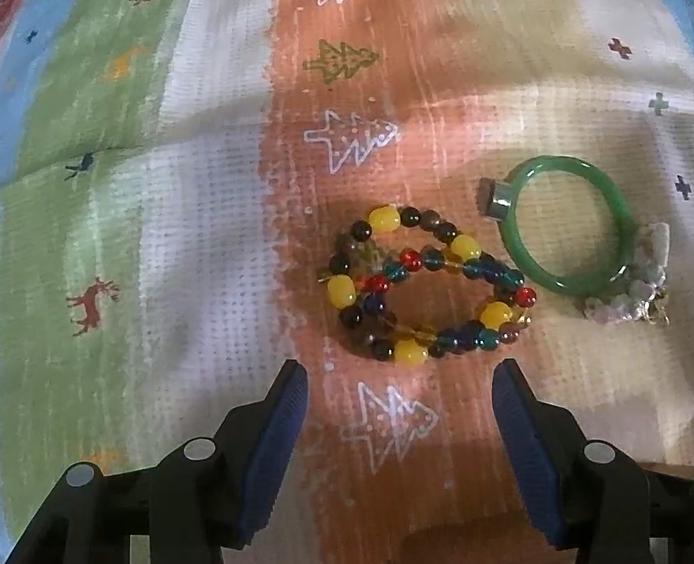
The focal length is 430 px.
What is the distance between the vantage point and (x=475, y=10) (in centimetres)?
22.4

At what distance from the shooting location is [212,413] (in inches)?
6.69

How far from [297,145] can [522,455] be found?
6.30 inches

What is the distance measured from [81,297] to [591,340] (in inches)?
9.95

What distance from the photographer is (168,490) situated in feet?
0.23

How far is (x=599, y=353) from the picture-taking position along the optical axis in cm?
17.4

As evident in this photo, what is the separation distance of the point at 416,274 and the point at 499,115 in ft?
0.30

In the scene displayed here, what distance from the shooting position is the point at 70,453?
0.553 ft

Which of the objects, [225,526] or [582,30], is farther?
[582,30]

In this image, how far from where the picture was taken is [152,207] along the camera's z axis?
0.19m

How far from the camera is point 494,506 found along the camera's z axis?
0.16 metres

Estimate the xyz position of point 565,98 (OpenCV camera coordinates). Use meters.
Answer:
(0.118, -0.101, 0.196)

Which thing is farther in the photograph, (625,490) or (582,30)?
(582,30)

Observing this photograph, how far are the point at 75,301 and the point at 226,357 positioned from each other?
0.303 ft

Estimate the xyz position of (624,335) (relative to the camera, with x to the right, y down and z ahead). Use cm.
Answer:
(13.4, 2.8, 17.5)

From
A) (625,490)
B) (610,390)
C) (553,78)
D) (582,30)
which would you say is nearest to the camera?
(625,490)

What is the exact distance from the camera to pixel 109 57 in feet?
0.75
